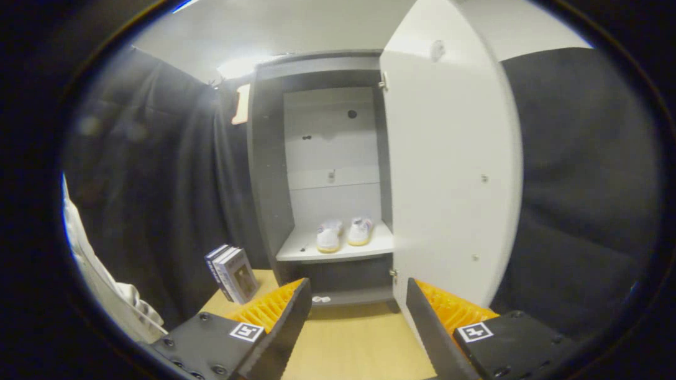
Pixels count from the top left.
Prompt: How far into the scene is the spot at pixel (389, 277), counting from the camera (cm)? Answer in JSON.
Response: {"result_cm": 61.4}

Prompt: Estimate the distance between the camera and the spot at pixel (210, 230). Report lengths in cm. Answer in JSON.
Response: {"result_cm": 90.2}

Prompt: Estimate how far from the lens the spot at pixel (495, 174) is. Report lengths in cm. Answer in JSON.
Response: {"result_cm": 15.2}

Prompt: From this vantage point, how far off is the spot at pixel (481, 170) (cm)? Answer in JSON.
Response: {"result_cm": 17.2}

Prompt: So how far away from us is the spot at pixel (286, 114) in this picture (cm)? Answer in JSON.
Response: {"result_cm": 72.6}

Prompt: Which is closest to the camera between the spot at pixel (248, 126) and the spot at pixel (217, 205)? Answer in JSON.
Response: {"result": "spot at pixel (248, 126)"}

